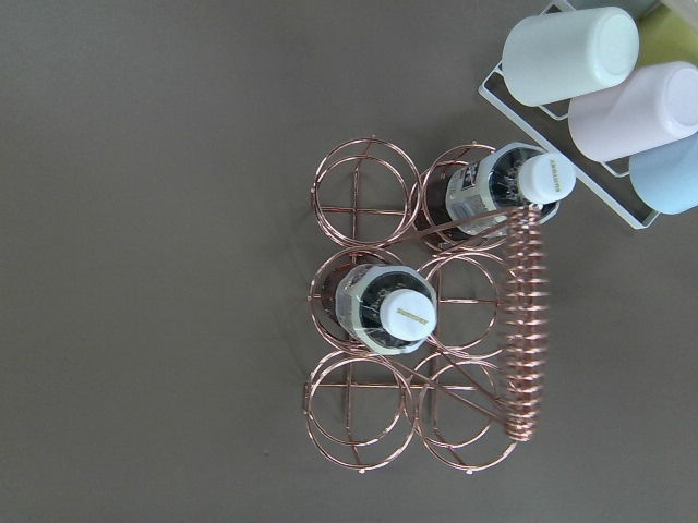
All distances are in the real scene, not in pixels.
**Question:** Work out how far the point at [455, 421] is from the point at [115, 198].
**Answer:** It comes to 0.411m.

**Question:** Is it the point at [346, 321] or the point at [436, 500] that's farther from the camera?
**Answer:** It's the point at [436, 500].

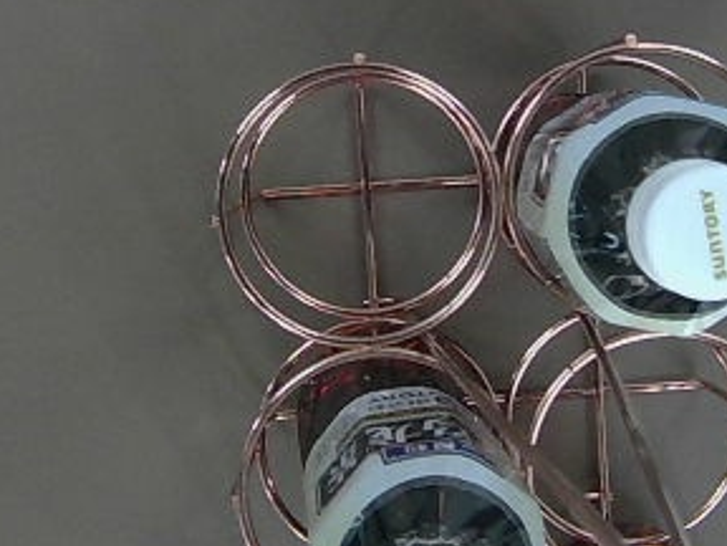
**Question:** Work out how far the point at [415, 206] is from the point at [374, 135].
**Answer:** It comes to 0.033m.

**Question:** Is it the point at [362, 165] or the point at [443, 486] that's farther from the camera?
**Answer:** It's the point at [362, 165].

